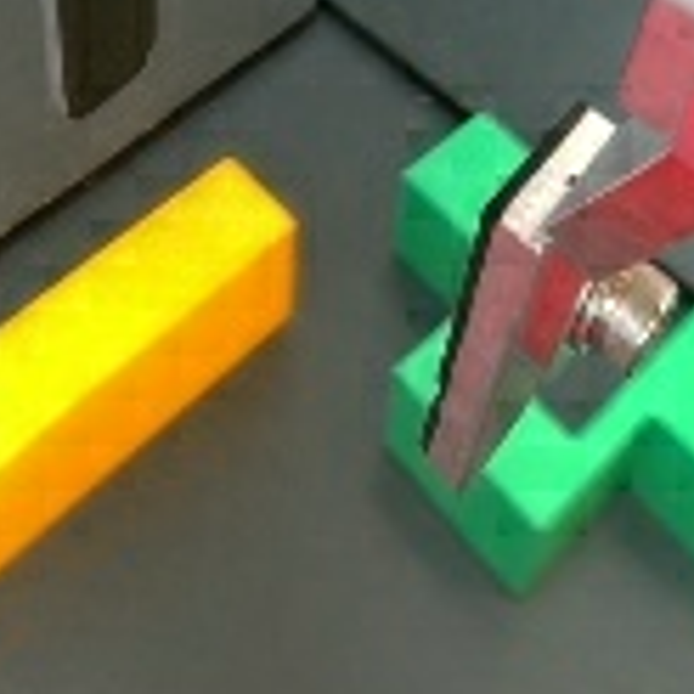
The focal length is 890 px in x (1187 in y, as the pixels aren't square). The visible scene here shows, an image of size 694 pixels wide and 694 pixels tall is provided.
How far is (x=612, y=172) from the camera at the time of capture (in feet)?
0.354

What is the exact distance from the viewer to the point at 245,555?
0.289m

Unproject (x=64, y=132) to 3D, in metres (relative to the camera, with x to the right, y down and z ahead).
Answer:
(-0.116, -0.067, 0.357)

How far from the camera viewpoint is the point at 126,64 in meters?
0.151

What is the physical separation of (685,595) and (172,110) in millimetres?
250

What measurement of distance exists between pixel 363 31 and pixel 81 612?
0.856 ft

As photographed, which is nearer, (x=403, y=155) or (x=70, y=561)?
(x=70, y=561)

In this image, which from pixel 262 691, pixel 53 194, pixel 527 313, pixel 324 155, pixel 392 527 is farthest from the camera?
pixel 324 155

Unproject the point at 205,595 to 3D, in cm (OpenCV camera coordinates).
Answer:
(-4.5, 6.0, 27.9)

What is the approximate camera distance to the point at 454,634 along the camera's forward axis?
11.14 inches

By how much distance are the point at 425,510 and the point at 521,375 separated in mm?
178

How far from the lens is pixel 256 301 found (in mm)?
322

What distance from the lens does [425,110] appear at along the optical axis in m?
0.417

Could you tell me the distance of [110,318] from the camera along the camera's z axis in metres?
0.286

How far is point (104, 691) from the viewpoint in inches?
10.20

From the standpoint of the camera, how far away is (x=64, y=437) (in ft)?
0.890

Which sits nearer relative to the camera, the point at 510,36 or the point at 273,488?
the point at 273,488

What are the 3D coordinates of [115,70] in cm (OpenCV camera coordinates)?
(-3.9, -3.6, 14.9)

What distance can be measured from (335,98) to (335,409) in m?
0.138

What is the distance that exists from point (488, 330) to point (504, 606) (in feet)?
0.590

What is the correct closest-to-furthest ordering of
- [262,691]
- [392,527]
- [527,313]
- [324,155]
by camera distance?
[527,313] < [262,691] < [392,527] < [324,155]

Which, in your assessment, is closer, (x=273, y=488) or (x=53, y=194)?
(x=273, y=488)

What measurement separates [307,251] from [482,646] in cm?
14.0
